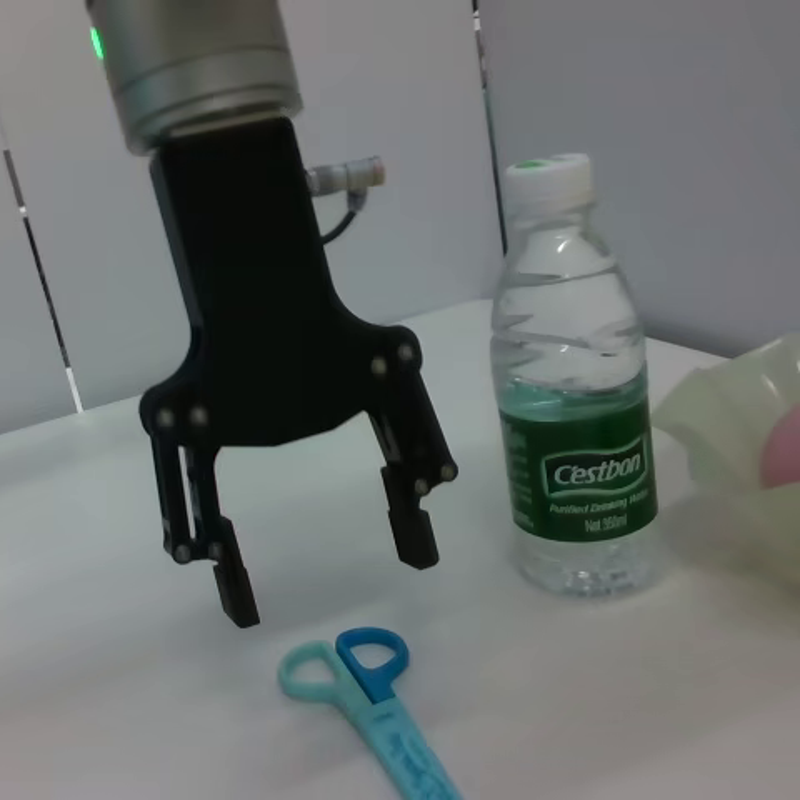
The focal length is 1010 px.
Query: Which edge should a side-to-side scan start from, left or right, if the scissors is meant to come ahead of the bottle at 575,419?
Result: Left.
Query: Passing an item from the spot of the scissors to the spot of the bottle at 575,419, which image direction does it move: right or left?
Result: Right.
